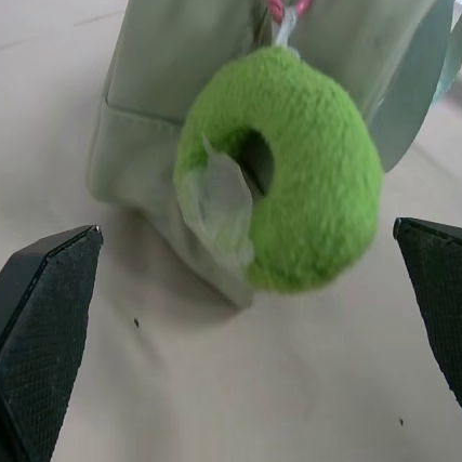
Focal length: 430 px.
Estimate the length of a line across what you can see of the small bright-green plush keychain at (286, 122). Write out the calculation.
Physical size ~ 4.8 cm
Edge pixels: (177, 154), (353, 103)
Size in the image = sqrt((353 - 177)**2 + (154 - 103)**2) = 183 px
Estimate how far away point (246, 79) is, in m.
0.103
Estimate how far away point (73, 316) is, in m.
0.083
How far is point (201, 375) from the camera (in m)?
0.163
